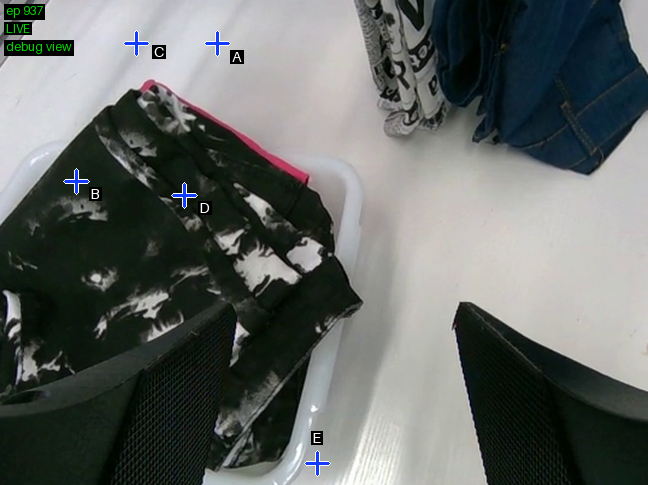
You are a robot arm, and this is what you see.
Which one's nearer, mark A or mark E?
mark E
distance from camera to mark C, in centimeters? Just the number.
69.1
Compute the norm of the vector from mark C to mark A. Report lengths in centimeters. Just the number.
12.9
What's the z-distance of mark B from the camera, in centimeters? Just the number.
38.0
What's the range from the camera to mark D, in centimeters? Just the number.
39.1
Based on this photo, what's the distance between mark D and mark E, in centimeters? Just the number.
25.0
